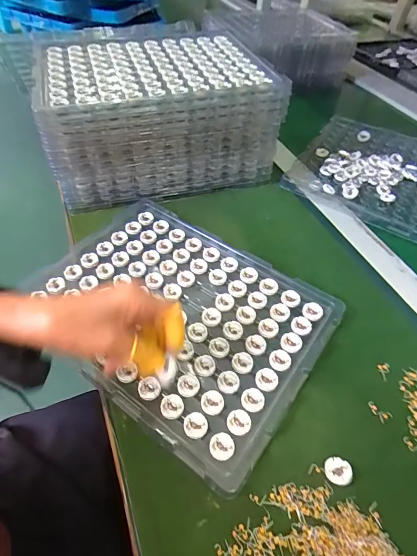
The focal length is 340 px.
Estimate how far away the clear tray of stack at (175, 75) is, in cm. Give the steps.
Endpoints: (47, 94), (280, 76)
Physical span ≈ 36.6 cm
Apparent span = √((280 - 47)² + (94 - 76)²) = 234 px
Distance = focal length · physical span / apparent span = 340 · 36.6 / 234 = 53.2 cm
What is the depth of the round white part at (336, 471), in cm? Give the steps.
Endpoints: (338, 456), (338, 486)
Physical span ≈ 2.7 cm
Apparent span = 486 - 456 = 30 px
Distance = focal length · physical span / apparent span = 340 · 2.7 / 30 = 30.6 cm
